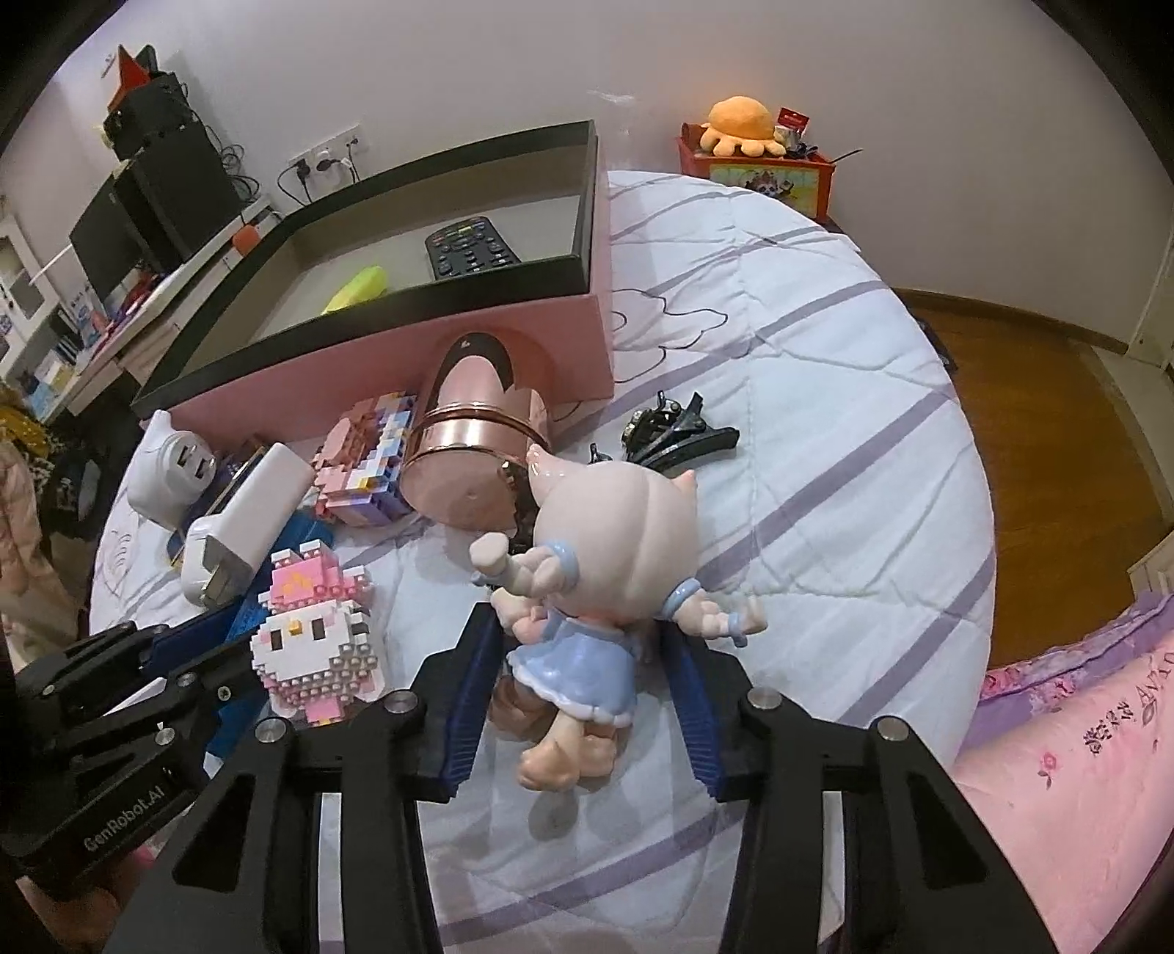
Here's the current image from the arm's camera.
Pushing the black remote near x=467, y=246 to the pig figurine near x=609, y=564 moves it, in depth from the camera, closer
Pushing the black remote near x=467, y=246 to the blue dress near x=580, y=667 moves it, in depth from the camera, closer
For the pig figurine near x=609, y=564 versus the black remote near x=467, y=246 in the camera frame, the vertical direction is down.
